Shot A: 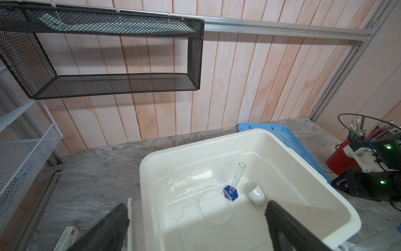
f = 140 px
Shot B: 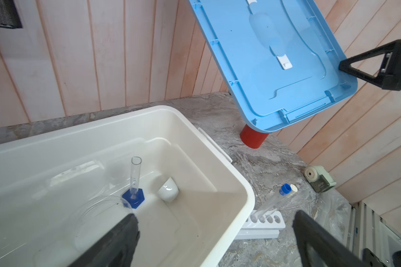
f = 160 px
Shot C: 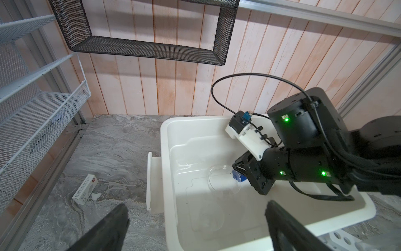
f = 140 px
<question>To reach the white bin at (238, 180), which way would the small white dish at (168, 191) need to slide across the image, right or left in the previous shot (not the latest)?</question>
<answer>Right</answer>
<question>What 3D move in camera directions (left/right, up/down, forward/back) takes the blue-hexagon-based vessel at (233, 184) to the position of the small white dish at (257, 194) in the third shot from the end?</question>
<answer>Right by 6.7 cm, down by 2.6 cm, forward by 0.1 cm</answer>
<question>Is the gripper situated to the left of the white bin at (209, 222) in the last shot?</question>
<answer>Yes</answer>
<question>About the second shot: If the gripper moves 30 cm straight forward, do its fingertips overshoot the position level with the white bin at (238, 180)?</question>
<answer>Yes</answer>
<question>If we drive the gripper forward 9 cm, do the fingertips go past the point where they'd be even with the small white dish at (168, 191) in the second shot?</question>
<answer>No</answer>
